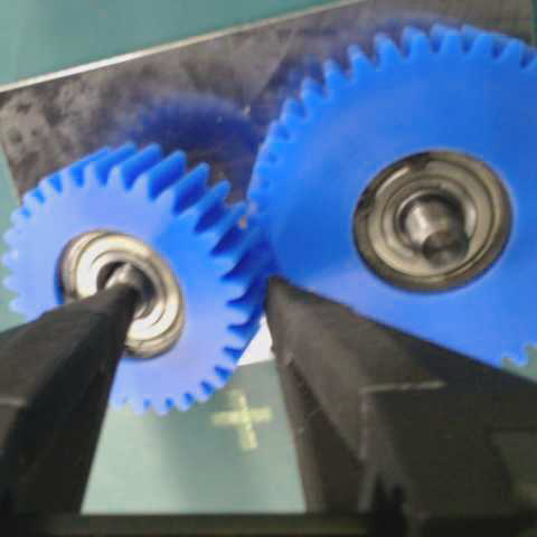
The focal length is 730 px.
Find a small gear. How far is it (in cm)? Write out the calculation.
Position in the image: (180, 235)
Opposite edges: (49, 176), (238, 359)
Apparent size = √((238 - 49)² + (359 - 176)²) = 263 px
True size ≈ 6.0 cm
Distance from the camera = focal length · true size / apparent size = 730 · 6.0 / 263 = 16.7 cm
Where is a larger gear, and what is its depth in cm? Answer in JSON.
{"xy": [347, 147], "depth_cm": 16.0}
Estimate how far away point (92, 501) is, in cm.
28.7
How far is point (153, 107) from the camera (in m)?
0.202
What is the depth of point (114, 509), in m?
0.287
